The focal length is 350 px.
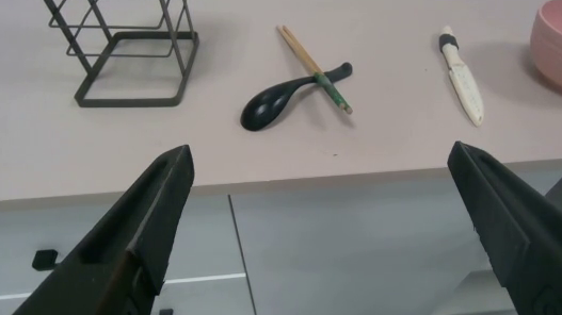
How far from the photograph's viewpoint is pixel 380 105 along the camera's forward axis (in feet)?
1.306

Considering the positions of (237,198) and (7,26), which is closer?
(237,198)

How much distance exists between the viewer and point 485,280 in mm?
890

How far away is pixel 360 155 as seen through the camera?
1.130 ft

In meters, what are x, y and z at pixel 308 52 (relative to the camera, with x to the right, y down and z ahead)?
(0.038, -0.142, 0.478)

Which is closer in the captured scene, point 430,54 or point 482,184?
point 482,184

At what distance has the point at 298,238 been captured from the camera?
0.441 meters

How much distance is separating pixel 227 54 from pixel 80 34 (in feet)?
0.732

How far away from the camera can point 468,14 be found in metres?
0.566

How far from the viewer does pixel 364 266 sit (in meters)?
0.535

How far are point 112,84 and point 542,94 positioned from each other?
526 millimetres

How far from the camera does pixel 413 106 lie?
39.8 centimetres

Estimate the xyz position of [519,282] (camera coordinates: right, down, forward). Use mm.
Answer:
(60, 31, 82)

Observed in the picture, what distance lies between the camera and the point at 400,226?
439mm

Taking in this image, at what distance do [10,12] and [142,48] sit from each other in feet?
0.875

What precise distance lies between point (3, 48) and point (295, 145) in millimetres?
440

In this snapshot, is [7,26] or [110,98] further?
[7,26]
